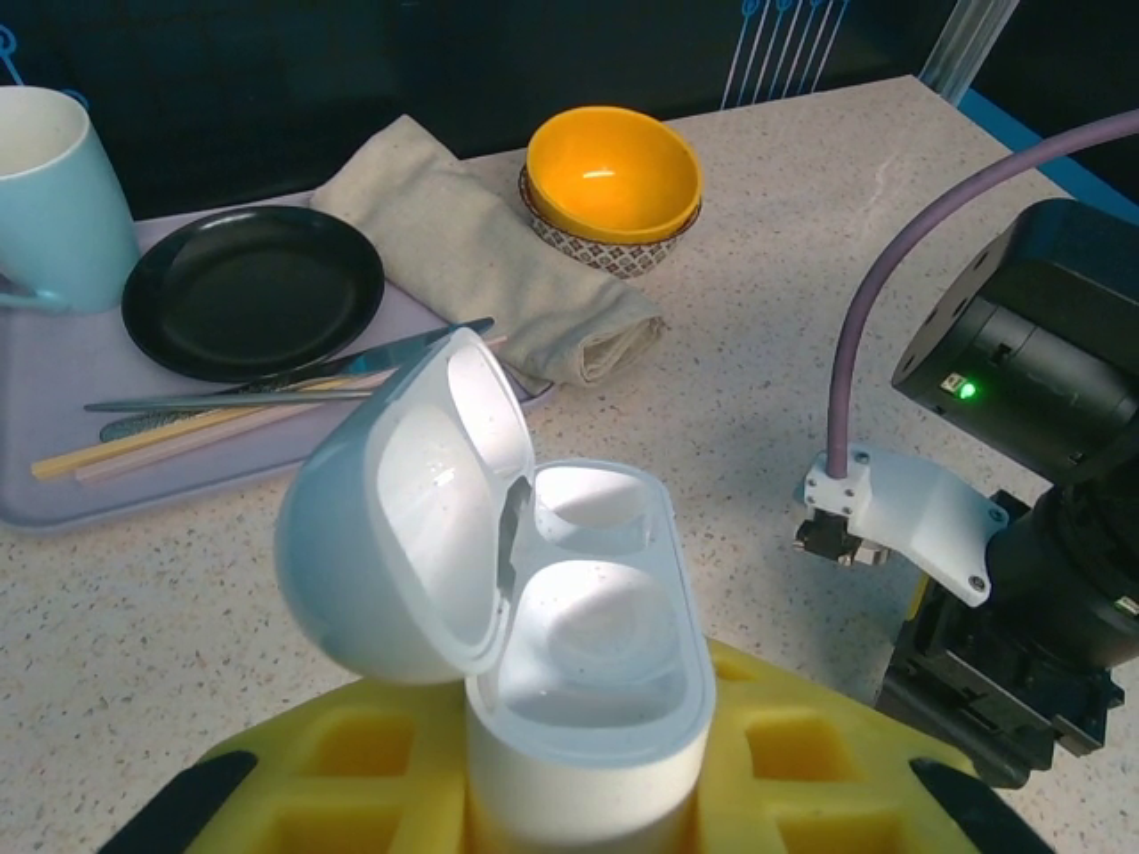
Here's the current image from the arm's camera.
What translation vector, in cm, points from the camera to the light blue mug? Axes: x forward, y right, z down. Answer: (35.0, -26.3, -11.6)
